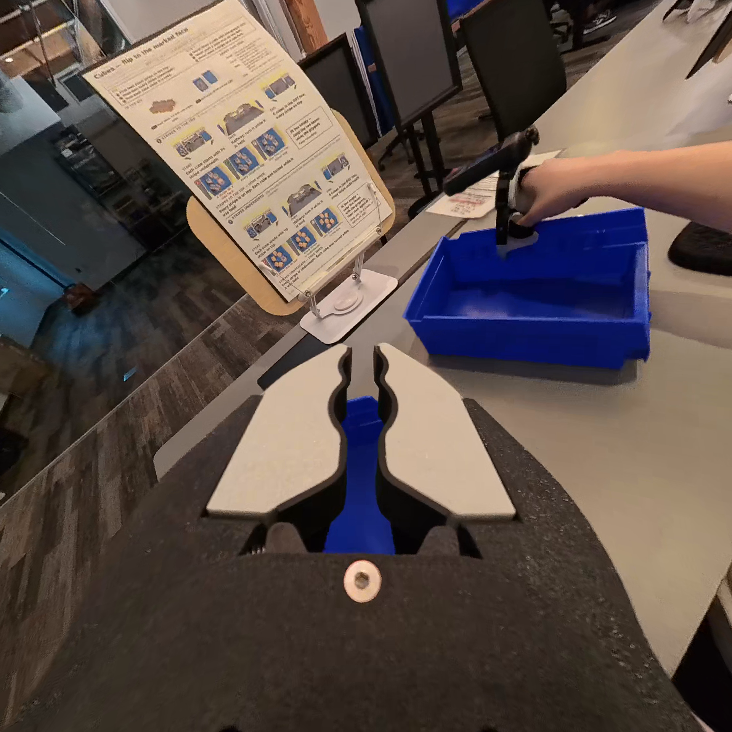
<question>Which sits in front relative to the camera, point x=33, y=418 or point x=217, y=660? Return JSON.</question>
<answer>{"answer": "point x=217, y=660"}</answer>
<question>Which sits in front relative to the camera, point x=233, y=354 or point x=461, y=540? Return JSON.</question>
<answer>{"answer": "point x=461, y=540"}</answer>
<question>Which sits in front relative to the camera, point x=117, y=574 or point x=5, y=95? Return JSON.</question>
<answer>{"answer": "point x=117, y=574"}</answer>
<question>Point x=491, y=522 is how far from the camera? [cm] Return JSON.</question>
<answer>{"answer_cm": 6.3}</answer>
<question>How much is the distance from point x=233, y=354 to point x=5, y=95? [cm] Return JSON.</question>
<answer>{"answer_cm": 531.2}</answer>
